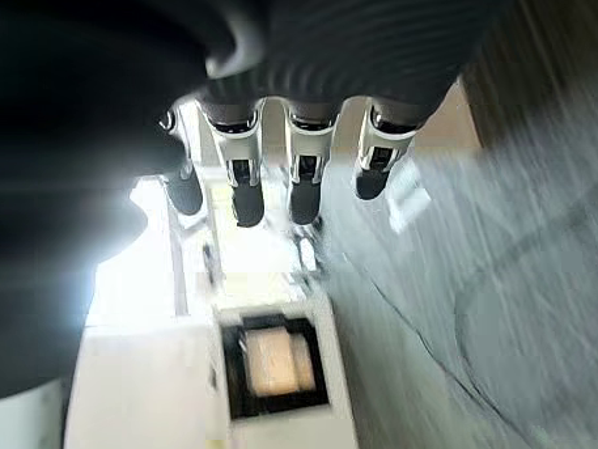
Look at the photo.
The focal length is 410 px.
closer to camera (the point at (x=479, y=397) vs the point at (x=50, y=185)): the point at (x=50, y=185)
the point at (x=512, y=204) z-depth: 1.064 metres
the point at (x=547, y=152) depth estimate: 0.984 metres
